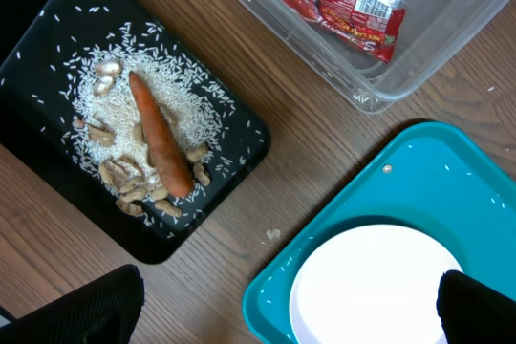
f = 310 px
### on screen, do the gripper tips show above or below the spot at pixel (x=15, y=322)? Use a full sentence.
In the camera image, the gripper tips are above the spot at pixel (x=15, y=322).

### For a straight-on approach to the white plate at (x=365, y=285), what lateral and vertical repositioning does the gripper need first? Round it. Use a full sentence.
Pointing the fingers straight at the white plate at (x=365, y=285) calls for a shift of 0.08m right and 0.18m down.

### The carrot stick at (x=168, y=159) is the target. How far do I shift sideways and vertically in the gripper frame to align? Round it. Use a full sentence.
To center the carrot stick at (x=168, y=159) on the tool axis, the gripper moves 0.12m left and 0.05m down.

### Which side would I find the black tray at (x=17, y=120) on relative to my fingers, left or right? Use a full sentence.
The black tray at (x=17, y=120) lies to the gripper's left.

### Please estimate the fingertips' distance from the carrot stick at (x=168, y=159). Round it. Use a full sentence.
The gap from the gripper tips to the carrot stick at (x=168, y=159) is around 0.24m.

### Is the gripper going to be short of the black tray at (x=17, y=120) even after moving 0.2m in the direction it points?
yes

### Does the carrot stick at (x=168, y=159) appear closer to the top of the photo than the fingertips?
Yes.

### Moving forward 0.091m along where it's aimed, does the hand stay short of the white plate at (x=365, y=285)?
yes

